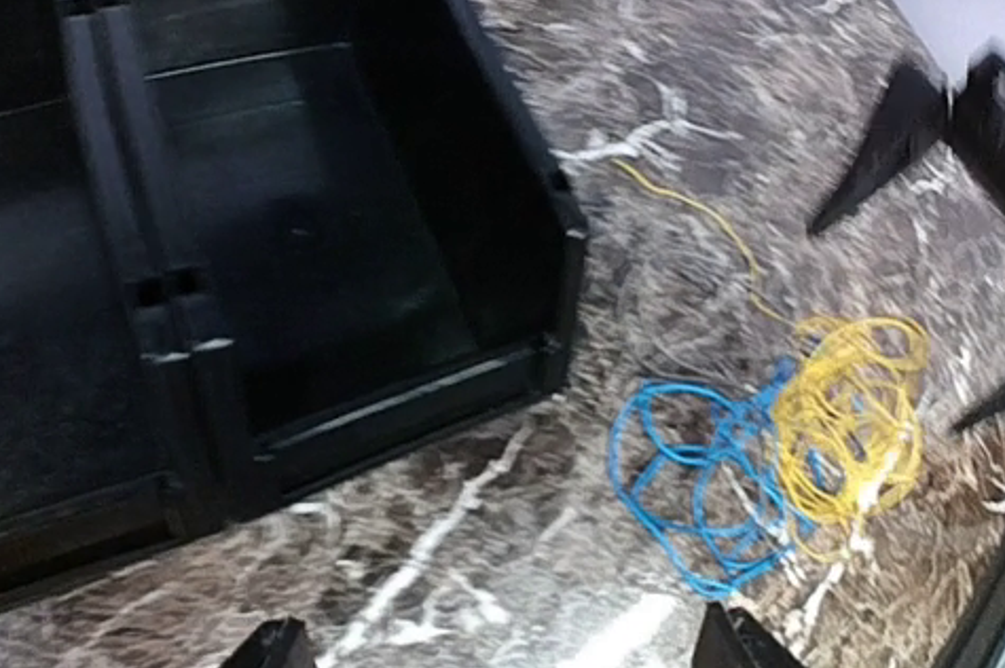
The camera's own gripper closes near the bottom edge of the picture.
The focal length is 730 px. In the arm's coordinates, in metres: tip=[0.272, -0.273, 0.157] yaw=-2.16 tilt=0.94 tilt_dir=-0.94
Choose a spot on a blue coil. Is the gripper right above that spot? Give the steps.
Blue coil: pixel (688, 468)
Spot straight below the gripper: (314, 615)
Error right in the picture ~ 0.152 m
Error up in the picture ~ 0.058 m
Picture right, in the arm's axes = (cos(yaw), sin(yaw)) = (cos(-2.16), sin(-2.16)) = (-0.556, -0.831)
Picture up, in the arm's axes = (-sin(yaw), cos(yaw)) = (0.831, -0.556)
Move = error right * picture right + error up * picture up = 0.152 * (-0.556, -0.831) + 0.058 * (0.831, -0.556) = (-0.036, -0.159) m
Target = tip + move = (0.272, -0.273) + (-0.036, -0.159) = (0.236, -0.432) m
Length of the move = sqrt((-0.036)**2 + (-0.159)**2) = 0.163 m
Lined up (within 0.02 m)? 0.163 >= 0.02, so no
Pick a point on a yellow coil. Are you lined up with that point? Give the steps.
Yellow coil: pixel (851, 419)
Spot straight below the gripper: (314, 615)
Error right in the picture ~ 0.263 m
Error up in the picture ~ 0.083 m
Picture right, in the arm's axes = (cos(yaw), sin(yaw)) = (cos(-2.16), sin(-2.16)) = (-0.556, -0.831)
Picture up, in the arm's axes = (-sin(yaw), cos(yaw)) = (0.831, -0.556)
Move = error right * picture right + error up * picture up = 0.263 * (-0.556, -0.831) + 0.083 * (0.831, -0.556) = (-0.077, -0.265) m
Target = tip + move = (0.272, -0.273) + (-0.077, -0.265) = (0.195, -0.538) m
Length of the move = sqrt((-0.077)**2 + (-0.265)**2) = 0.276 m
Lined up (within 0.02 m)? 0.276 >= 0.02, so no
